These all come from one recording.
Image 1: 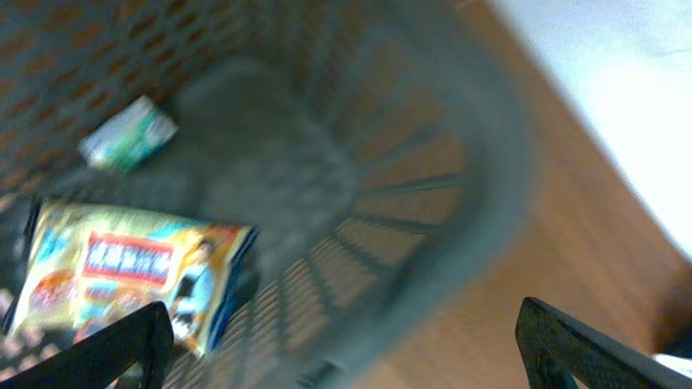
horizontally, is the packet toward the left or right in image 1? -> left
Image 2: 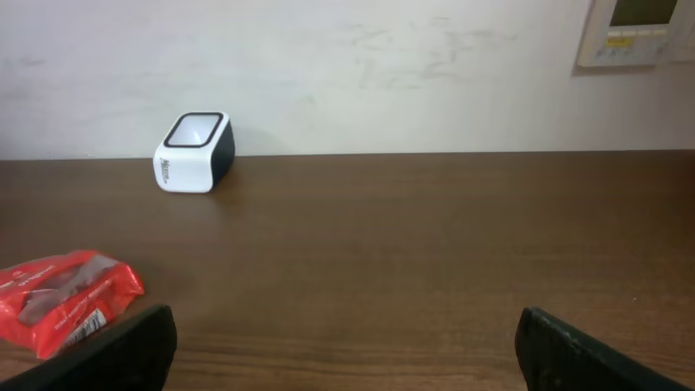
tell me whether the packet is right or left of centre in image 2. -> left
